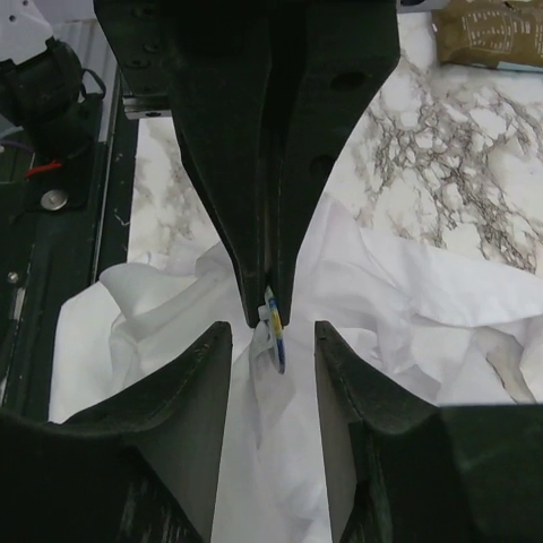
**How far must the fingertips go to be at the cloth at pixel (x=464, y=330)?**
30.1 cm

